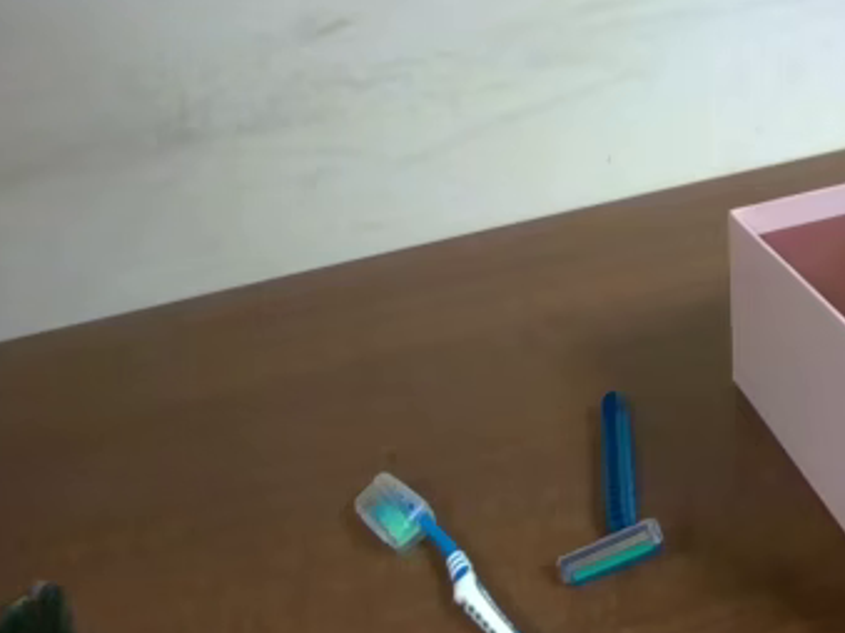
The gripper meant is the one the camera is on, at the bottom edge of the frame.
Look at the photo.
The axial distance from the jaws to the blue toothbrush at 395,512 is 21.4 centimeters.
To center on the blue toothbrush at 395,512, the arm must translate left.
